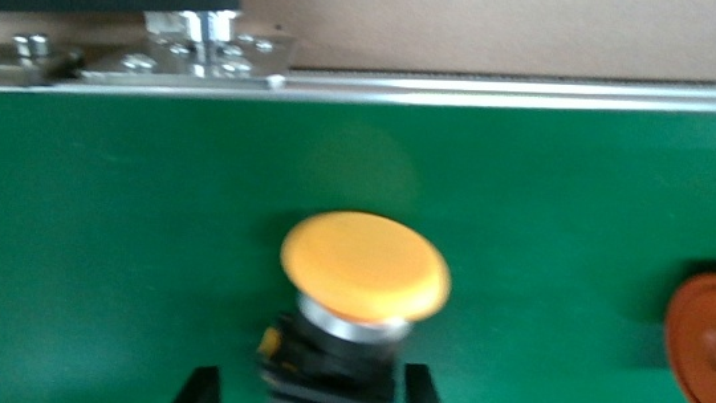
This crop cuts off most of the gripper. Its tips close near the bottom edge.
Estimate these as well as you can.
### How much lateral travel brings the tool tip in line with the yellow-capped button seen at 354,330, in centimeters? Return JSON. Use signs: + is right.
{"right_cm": 1.3}

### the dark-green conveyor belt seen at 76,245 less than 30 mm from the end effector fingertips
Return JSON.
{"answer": false}

